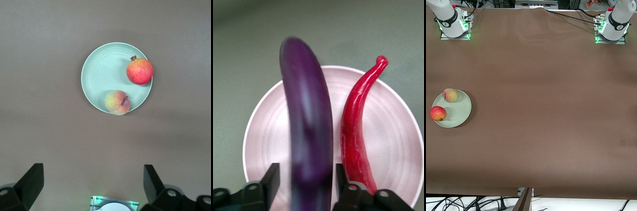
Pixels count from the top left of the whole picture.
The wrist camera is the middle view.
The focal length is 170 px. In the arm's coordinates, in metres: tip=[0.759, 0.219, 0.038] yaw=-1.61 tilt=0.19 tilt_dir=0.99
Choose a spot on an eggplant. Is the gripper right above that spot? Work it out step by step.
Eggplant: pixel (305, 123)
Going straight down, the gripper lands at: (307, 171)
Offset right in the image ≈ 0.004 m
Offset up in the image ≈ 0.048 m
Image right, in the arm's axes = (cos(yaw), sin(yaw)) = (cos(-1.61), sin(-1.61)) = (-0.039, -0.999)
Image up, in the arm's axes = (-sin(yaw), cos(yaw)) = (0.999, -0.039)
Move = offset right × image right + offset up × image up = 0.004 × (-0.039, -0.999) + 0.048 × (0.999, -0.039) = (0.048, -0.006) m
Goal = tip + move = (0.759, 0.219) + (0.048, -0.006) = (0.807, 0.213) m
Distance to move = √(0.048² + (-0.006)²) = 0.048 m
Lined up (within 0.02 m)? 0.048 ≥ 0.02, so no
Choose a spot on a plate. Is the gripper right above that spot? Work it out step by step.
Plate: pixel (269, 132)
Going straight down, the gripper lands at: (307, 171)
Offset right in the image ≈ -0.055 m
Offset up in the image ≈ 0.033 m
Image right, in the arm's axes = (cos(yaw), sin(yaw)) = (cos(-1.61), sin(-1.61)) = (-0.039, -0.999)
Image up, in the arm's axes = (-sin(yaw), cos(yaw)) = (0.999, -0.039)
Move = offset right × image right + offset up × image up = -0.055 × (-0.039, -0.999) + 0.033 × (0.999, -0.039) = (0.035, 0.054) m
Goal = tip + move = (0.759, 0.219) + (0.035, 0.054) = (0.794, 0.273) m
Distance to move = √(0.035² + 0.054²) = 0.064 m
Lined up (within 0.02 m)? 0.064 ≥ 0.02, so no
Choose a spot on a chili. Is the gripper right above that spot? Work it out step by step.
Chili: pixel (354, 132)
Going straight down, the gripper lands at: (307, 171)
Offset right in the image ≈ 0.047 m
Offset up in the image ≈ 0.034 m
Image right, in the arm's axes = (cos(yaw), sin(yaw)) = (cos(-1.61), sin(-1.61)) = (-0.039, -0.999)
Image up, in the arm's axes = (-sin(yaw), cos(yaw)) = (0.999, -0.039)
Move = offset right × image right + offset up × image up = 0.047 × (-0.039, -0.999) + 0.034 × (0.999, -0.039) = (0.032, -0.048) m
Goal = tip + move = (0.759, 0.219) + (0.032, -0.048) = (0.791, 0.171) m
Distance to move = √(0.032² + (-0.048)²) = 0.058 m
Lined up (within 0.02 m)? 0.058 ≥ 0.02, so no
